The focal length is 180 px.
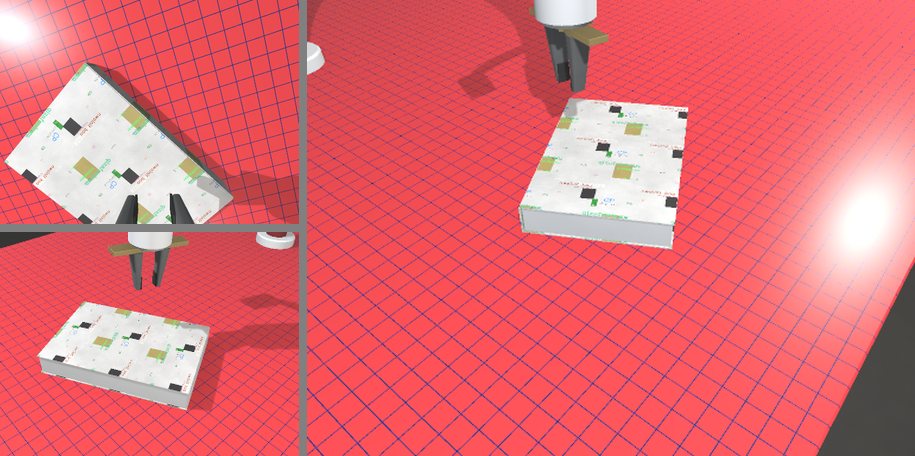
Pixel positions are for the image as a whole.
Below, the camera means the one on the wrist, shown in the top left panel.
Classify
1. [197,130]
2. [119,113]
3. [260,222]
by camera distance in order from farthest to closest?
[260,222] > [197,130] > [119,113]

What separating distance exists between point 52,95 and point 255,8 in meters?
0.243

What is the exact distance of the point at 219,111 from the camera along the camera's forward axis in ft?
0.688

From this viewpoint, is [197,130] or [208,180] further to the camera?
[197,130]

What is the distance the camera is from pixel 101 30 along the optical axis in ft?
0.647

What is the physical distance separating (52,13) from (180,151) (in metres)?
0.202

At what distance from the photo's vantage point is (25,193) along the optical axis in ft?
0.798

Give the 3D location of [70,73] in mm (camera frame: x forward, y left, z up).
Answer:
(208, 91, 45)

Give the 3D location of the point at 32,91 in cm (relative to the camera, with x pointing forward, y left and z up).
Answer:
(21.4, 13.9, 2.4)

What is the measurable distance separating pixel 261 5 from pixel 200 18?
62 millimetres

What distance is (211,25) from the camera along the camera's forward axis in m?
0.191

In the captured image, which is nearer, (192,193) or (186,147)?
(192,193)

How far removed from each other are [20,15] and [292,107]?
32.0 cm

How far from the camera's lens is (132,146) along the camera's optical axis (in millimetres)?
190

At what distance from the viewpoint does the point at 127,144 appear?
0.622 ft

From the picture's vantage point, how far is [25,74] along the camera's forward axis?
21.0 cm

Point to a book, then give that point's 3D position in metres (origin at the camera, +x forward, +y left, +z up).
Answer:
(113, 157), at (0.193, 0.039, -0.049)

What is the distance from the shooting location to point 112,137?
18.9 centimetres
